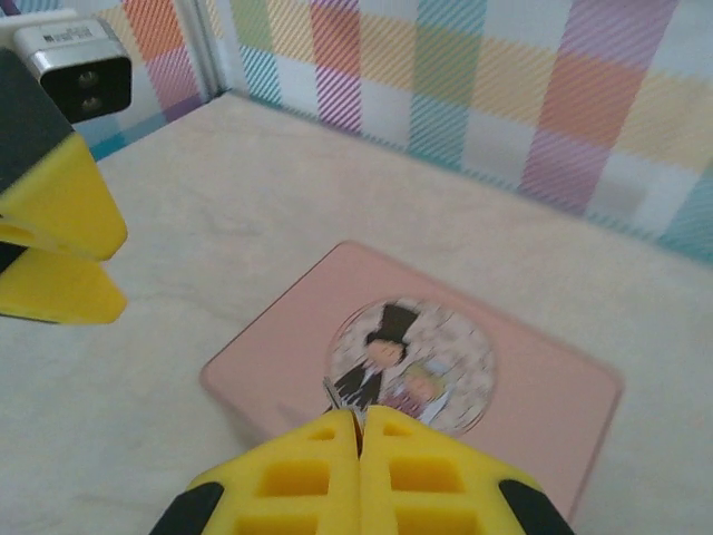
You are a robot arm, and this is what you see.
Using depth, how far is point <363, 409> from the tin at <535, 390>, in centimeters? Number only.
11.4

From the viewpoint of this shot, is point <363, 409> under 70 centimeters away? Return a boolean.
true

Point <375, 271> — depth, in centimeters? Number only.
36.7

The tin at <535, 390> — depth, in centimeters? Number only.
28.7

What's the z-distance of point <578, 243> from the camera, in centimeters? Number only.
49.8

